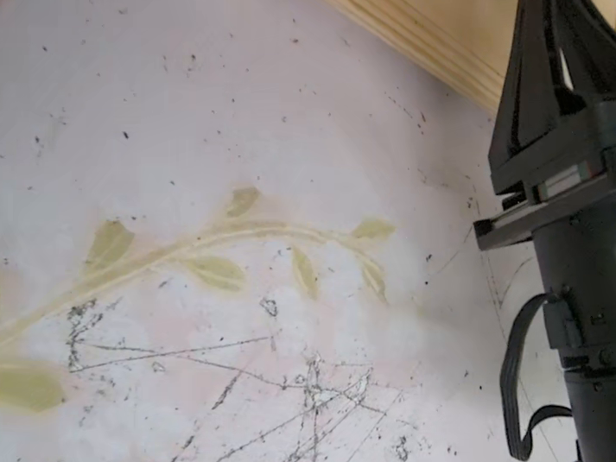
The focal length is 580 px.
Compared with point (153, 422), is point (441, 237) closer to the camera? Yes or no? no
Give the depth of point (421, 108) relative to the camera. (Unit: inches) ~12.8 in
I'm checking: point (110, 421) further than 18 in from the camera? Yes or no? no
